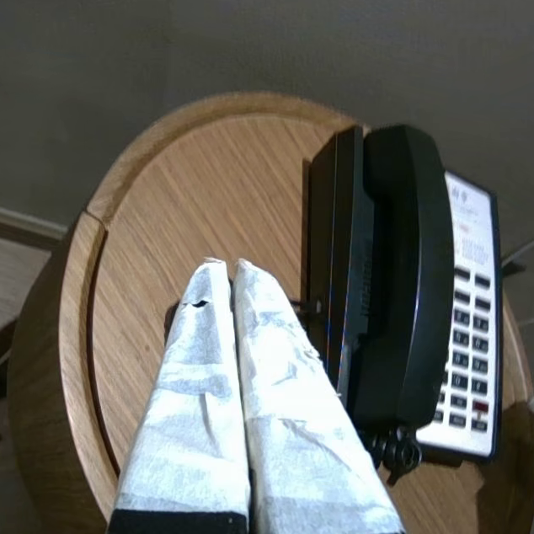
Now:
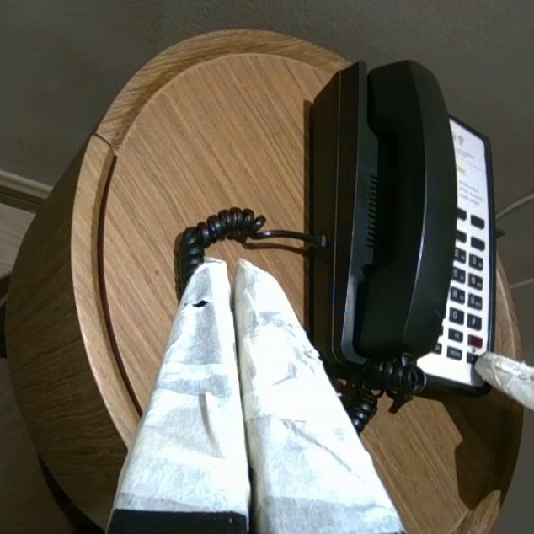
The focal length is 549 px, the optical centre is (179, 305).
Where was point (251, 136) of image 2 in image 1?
[247, 201]
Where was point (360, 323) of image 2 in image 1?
[354, 393]
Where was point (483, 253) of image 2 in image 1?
[489, 311]
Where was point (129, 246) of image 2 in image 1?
[119, 322]
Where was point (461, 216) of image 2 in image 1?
[464, 276]
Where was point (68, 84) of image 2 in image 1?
[78, 134]
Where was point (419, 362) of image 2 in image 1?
[419, 433]
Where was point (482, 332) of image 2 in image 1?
[488, 396]
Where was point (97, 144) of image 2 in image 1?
[87, 221]
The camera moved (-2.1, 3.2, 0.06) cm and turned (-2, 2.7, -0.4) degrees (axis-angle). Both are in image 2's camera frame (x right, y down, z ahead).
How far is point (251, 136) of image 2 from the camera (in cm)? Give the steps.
Match in image 1: (247, 201)
Lens distortion: small
Corrected for the turn = (247, 201) rotated by (2, -2.7, 0.4) degrees = (222, 182)
Shift in y = 182 − 136 = 46 px
Pixels from centre = 182 − 305 = -123 px
Depth = (focal length × move down − pixels from centre × move ahead) / shift = (549 × 3.2 − (-123) × 0.06) / 46 = (1756.8 − (-7.38)) / 46 = 1764.18 / 46 = 38.4 cm
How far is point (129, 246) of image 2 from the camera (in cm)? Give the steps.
Match in image 1: (119, 322)
Lens distortion: small
Corrected for the turn = (119, 322) rotated by (2, -2.7, 0.4) degrees = (93, 302)
Shift in y = 302 − 246 = 56 px
Pixels from centre = 302 − 305 = -3 px
Depth = (focal length × move down − pixels from centre × move ahead) / shift = (549 × 3.2 − (-3) × 0.06) / 56 = (1756.8 − (-0.18)) / 56 = 1756.98 / 56 = 31.4 cm
